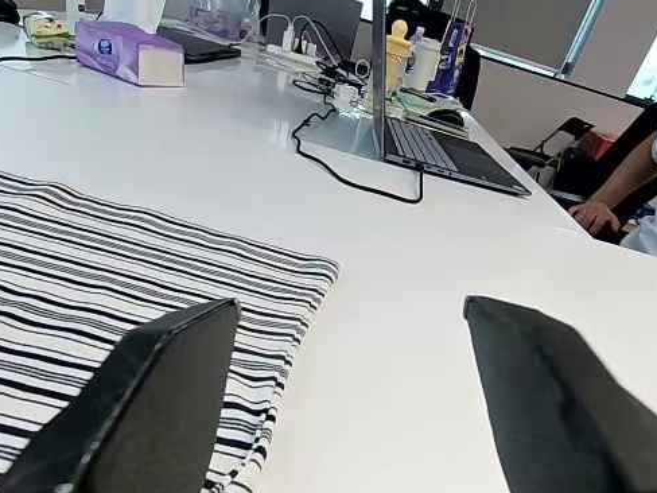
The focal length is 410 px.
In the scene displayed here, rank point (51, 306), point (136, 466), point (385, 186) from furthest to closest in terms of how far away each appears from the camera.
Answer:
point (385, 186) > point (51, 306) > point (136, 466)

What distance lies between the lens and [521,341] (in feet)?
0.228

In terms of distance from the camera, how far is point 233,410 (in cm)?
19.1

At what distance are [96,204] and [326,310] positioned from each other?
0.624 ft

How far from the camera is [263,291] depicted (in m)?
0.277

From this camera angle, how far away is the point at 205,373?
8.3cm

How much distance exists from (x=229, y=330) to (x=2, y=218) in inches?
10.34

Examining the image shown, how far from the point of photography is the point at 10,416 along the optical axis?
0.168 meters

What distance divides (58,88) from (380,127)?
43.1 centimetres

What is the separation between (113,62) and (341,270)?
0.537m

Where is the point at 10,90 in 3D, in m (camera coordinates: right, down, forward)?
(-0.354, -0.172, 0.497)

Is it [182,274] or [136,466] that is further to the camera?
[182,274]

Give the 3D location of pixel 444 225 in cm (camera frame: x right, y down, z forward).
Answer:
(13.6, -2.4, 47.1)

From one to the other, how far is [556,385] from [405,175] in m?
0.564

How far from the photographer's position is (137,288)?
25.2 centimetres

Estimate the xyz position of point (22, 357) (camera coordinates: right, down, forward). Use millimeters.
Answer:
(-139, 51, 193)

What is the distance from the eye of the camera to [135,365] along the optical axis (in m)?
0.065

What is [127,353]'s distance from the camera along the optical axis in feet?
0.223

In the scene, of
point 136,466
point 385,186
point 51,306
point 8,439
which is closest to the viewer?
point 136,466

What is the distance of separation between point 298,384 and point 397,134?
26.12 inches

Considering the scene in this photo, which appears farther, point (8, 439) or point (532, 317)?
point (8, 439)

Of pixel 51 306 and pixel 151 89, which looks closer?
pixel 51 306

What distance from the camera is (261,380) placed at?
0.211 m
